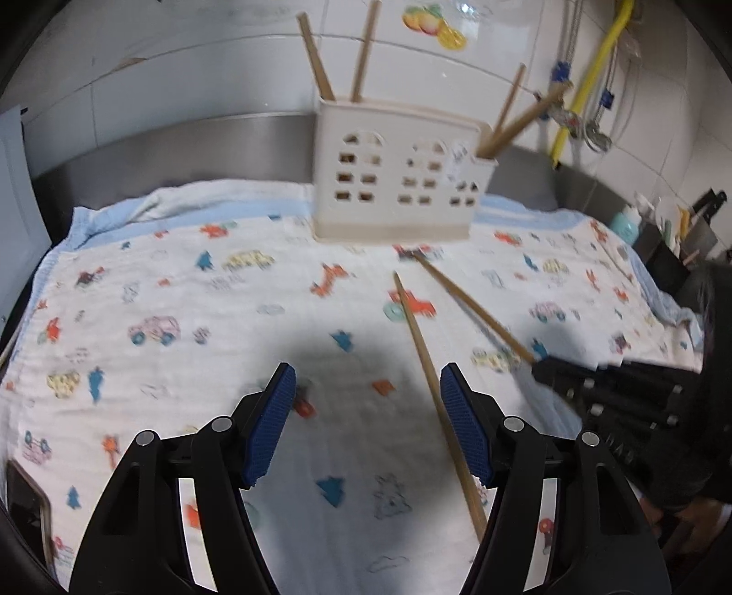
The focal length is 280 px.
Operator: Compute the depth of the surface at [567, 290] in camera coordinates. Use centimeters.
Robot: 29.8 centimeters
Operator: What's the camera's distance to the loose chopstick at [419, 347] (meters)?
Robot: 0.208 meters
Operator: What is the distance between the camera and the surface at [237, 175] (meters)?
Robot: 0.312 meters
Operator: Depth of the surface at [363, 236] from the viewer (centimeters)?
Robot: 28.9 centimeters
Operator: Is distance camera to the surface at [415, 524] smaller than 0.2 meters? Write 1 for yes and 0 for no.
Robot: 1
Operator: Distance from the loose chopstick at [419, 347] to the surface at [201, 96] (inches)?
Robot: 15.1 inches
